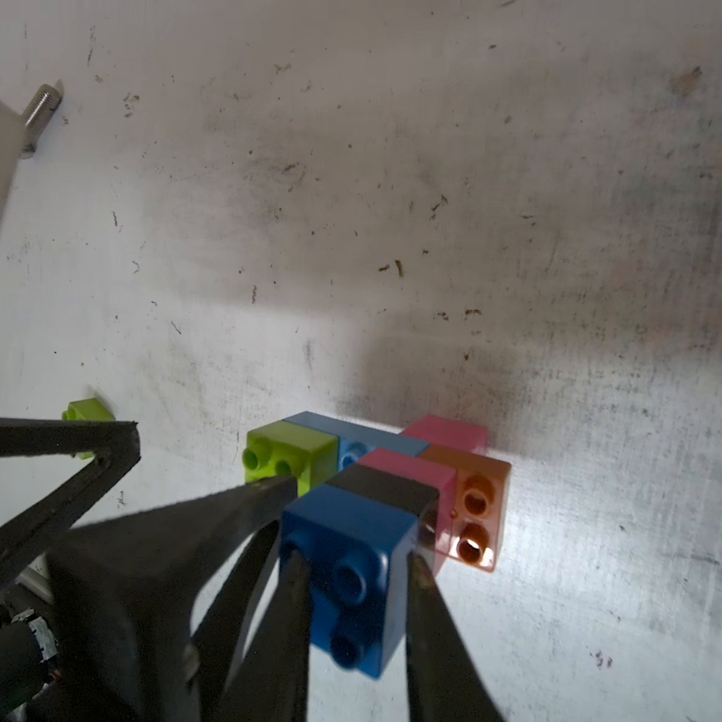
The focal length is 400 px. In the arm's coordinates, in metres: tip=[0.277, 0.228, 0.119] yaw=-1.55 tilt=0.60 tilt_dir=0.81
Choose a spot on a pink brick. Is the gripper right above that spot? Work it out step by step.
Pink brick: pixel (410, 467)
Going straight down, the gripper lands at: (359, 583)
Offset right in the image ~ -0.003 m
Offset up in the image ~ 0.013 m
Image right, in the arm's axes = (cos(yaw), sin(yaw)) = (cos(-1.55), sin(-1.55)) = (0.021, -1.000)
Image up, in the arm's axes = (-sin(yaw), cos(yaw)) = (1.000, 0.021)
Move = offset right * image right + offset up * image up = -0.003 * (0.021, -1.000) + 0.013 * (1.000, 0.021) = (0.013, 0.003) m
New position = tip + move = (0.277, 0.228) + (0.013, 0.003) = (0.290, 0.231) m
Length of the move = sqrt(0.013**2 + 0.003**2) = 0.013 m
Lined up (within 0.02 m)? 0.013 < 0.02, so yes
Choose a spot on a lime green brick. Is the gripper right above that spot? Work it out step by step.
Lime green brick: pixel (289, 449)
Going straight down, the gripper lands at: (359, 583)
Offset right in the image ~ -0.054 m
Offset up in the image ~ 0.011 m
Image right, in the arm's axes = (cos(yaw), sin(yaw)) = (cos(-1.55), sin(-1.55)) = (0.021, -1.000)
Image up, in the arm's axes = (-sin(yaw), cos(yaw)) = (1.000, 0.021)
Move = offset right * image right + offset up * image up = -0.054 * (0.021, -1.000) + 0.011 * (1.000, 0.021) = (0.010, 0.054) m
New position = tip + move = (0.277, 0.228) + (0.010, 0.054) = (0.287, 0.282) m
Length of the move = sqrt(0.010**2 + 0.054**2) = 0.055 m
Lined up (within 0.02 m)? 0.055 >= 0.02, so no
